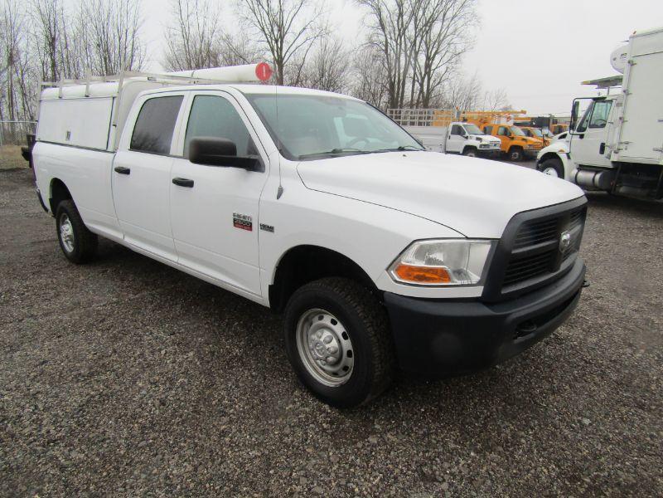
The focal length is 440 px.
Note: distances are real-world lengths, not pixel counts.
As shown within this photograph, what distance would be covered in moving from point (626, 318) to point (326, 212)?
10.7ft

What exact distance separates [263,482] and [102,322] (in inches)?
92.1

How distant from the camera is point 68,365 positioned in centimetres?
310

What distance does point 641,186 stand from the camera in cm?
899

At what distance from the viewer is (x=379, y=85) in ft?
128

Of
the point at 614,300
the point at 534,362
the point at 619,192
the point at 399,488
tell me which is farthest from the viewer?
the point at 619,192

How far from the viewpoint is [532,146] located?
917 inches

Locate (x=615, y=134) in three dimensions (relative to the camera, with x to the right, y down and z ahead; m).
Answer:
(5.68, -2.30, 8.90)

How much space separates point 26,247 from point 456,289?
611 cm

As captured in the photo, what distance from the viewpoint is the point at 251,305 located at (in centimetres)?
418

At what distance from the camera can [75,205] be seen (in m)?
5.00

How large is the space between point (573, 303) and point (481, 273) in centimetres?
102

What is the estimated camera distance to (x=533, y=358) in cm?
327

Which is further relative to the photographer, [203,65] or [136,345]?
[203,65]

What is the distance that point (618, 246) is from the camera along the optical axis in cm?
663

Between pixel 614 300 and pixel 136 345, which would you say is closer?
pixel 136 345

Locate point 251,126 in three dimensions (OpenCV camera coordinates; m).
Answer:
(-0.53, -0.81, 2.94)

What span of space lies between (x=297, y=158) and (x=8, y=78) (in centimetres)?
2333

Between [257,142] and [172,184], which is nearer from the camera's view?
[257,142]

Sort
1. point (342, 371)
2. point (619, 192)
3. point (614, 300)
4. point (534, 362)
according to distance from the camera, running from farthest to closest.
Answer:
point (619, 192) > point (614, 300) > point (534, 362) > point (342, 371)

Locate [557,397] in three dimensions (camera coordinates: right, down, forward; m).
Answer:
(1.43, 0.94, 2.82)

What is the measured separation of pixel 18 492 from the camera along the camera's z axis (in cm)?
206

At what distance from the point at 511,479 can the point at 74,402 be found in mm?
2511
